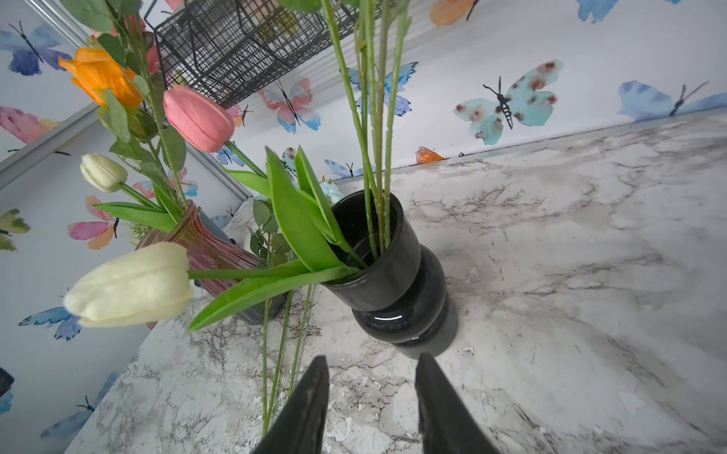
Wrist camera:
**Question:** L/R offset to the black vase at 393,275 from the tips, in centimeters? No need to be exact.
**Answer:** 2 right

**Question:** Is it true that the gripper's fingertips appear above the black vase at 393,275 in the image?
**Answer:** no

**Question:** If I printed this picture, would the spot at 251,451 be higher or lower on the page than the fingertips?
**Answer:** lower

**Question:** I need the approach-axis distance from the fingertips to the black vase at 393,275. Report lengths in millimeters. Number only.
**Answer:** 89

